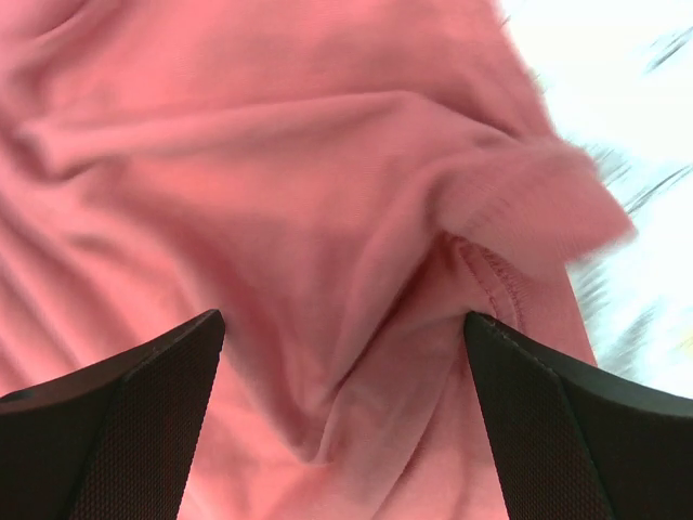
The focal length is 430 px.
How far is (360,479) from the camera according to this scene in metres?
0.161

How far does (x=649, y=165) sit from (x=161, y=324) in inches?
7.08

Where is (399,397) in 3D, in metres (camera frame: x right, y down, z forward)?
(0.018, 0.047, 0.150)

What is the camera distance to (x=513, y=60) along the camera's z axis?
0.125 metres

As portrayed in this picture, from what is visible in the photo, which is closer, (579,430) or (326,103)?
(579,430)

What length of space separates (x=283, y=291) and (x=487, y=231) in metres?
0.075

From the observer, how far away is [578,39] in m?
0.119

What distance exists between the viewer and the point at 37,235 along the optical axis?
0.180 m

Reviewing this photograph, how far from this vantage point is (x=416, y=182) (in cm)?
13.5

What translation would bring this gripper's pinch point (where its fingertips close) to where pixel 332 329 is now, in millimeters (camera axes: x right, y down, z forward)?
(-4, 5, 6)

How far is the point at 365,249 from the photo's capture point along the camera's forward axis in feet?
0.476

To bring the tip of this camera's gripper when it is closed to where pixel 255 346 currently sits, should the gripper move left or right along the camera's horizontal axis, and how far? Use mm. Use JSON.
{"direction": "left", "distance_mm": 34}

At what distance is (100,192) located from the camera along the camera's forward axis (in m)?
0.166

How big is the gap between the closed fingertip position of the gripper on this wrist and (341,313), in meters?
0.005

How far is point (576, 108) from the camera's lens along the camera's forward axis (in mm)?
124

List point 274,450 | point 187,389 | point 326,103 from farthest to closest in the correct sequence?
point 274,450 → point 326,103 → point 187,389

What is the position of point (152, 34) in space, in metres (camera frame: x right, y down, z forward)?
(-0.068, -0.081, 0.147)

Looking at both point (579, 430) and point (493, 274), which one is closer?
point (579, 430)

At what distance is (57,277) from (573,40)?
21.1cm

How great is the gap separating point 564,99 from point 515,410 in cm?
9.0

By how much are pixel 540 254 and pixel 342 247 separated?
0.208 ft

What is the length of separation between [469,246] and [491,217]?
0.014 m

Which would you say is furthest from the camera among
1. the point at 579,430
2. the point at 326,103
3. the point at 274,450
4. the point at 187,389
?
the point at 274,450

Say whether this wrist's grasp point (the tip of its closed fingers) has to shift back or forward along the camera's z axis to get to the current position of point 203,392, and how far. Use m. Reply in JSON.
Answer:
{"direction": "back", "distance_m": 0.021}

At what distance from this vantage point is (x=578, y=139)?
0.126 meters

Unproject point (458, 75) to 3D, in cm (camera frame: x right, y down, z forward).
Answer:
(3.4, -5.8, 12.9)

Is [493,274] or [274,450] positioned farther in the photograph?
[274,450]
